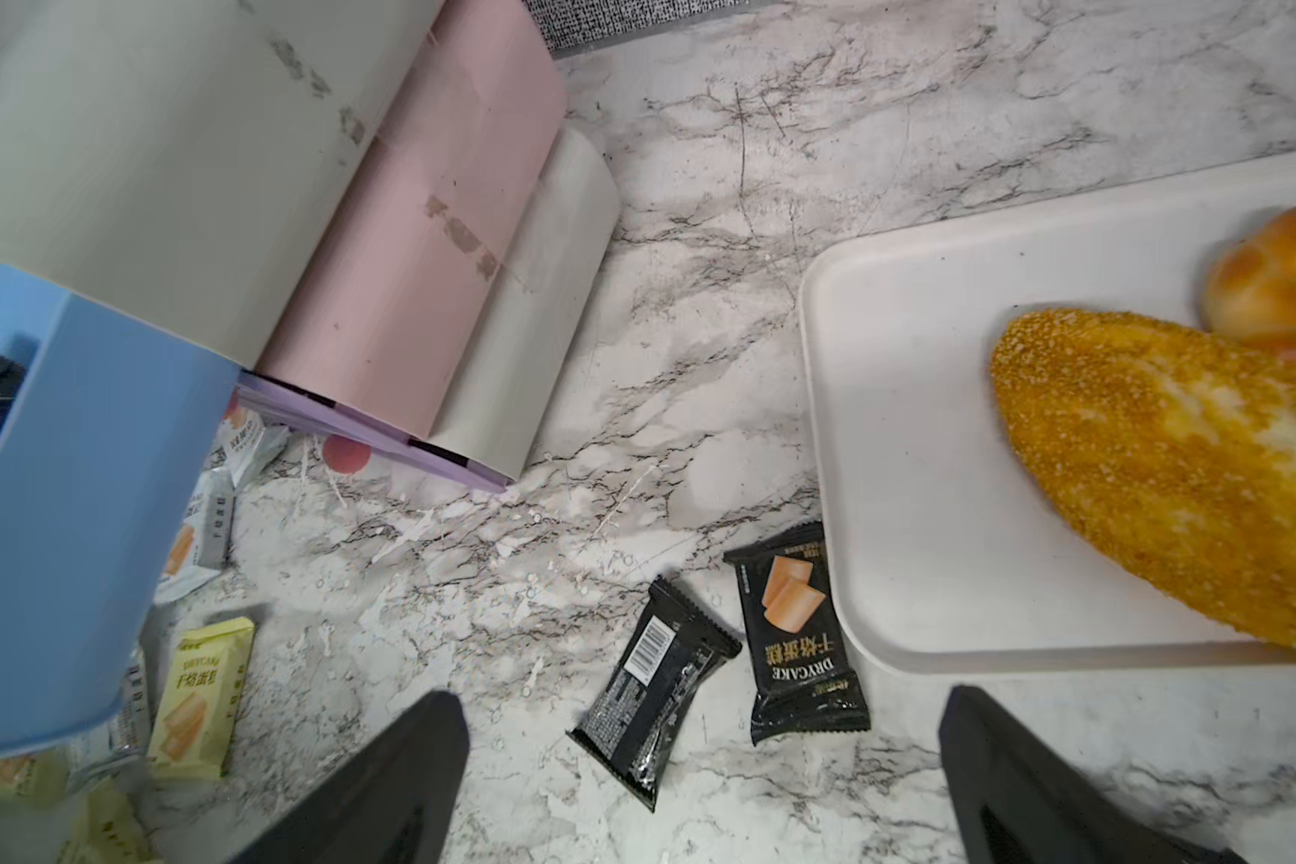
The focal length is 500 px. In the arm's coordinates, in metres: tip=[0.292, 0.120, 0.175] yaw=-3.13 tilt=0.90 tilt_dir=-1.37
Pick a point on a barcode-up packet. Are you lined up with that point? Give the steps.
Barcode-up packet: pixel (655, 694)
Going straight down, the gripper lands at: (780, 696)
Error right in the picture ≈ -0.059 m
Error up in the picture ≈ 0.000 m
Picture right, in the arm's axes = (cos(yaw), sin(yaw)) = (cos(-3.13), sin(-3.13)) = (-1.000, -0.012)
Picture up, in the arm's axes = (-sin(yaw), cos(yaw)) = (0.012, -1.000)
Move = error right * picture right + error up * picture up = -0.059 * (-1.000, -0.012) + 0.000 * (0.012, -1.000) = (0.059, 0.001) m
Target = tip + move = (0.292, 0.120) + (0.059, 0.001) = (0.351, 0.121) m
Distance to move = sqrt(0.059^2 + 0.001^2) = 0.059 m
Lined up (within 0.02 m)? 0.059 >= 0.02, so no
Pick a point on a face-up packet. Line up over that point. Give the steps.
Face-up packet: pixel (802, 646)
Going straight down, the gripper lands at: (780, 696)
Error right in the picture ≈ 0.012 m
Error up in the picture ≈ 0.021 m
Picture right, in the arm's axes = (cos(yaw), sin(yaw)) = (cos(-3.13), sin(-3.13)) = (-1.000, -0.012)
Picture up, in the arm's axes = (-sin(yaw), cos(yaw)) = (0.012, -1.000)
Move = error right * picture right + error up * picture up = 0.012 * (-1.000, -0.012) + 0.021 * (0.012, -1.000) = (-0.012, -0.021) m
Target = tip + move = (0.292, 0.120) + (-0.012, -0.021) = (0.280, 0.099) m
Distance to move = sqrt((-0.012)^2 + (-0.021)^2) = 0.024 m
Lined up already (within 0.02 m)? 0.024 >= 0.02, so no
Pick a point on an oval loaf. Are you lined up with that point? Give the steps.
Oval loaf: pixel (1216, 484)
Going straight down, the gripper lands at: (780, 696)
Error right in the picture ≈ 0.160 m
Error up in the picture ≈ 0.067 m
Picture right, in the arm's axes = (cos(yaw), sin(yaw)) = (cos(-3.13), sin(-3.13)) = (-1.000, -0.012)
Picture up, in the arm's axes = (-sin(yaw), cos(yaw)) = (0.012, -1.000)
Move = error right * picture right + error up * picture up = 0.160 * (-1.000, -0.012) + 0.067 * (0.012, -1.000) = (-0.159, -0.069) m
Target = tip + move = (0.292, 0.120) + (-0.159, -0.069) = (0.133, 0.051) m
Distance to move = sqrt((-0.159)^2 + (-0.069)^2) = 0.173 m
Lined up (within 0.02 m)? 0.173 >= 0.02, so no
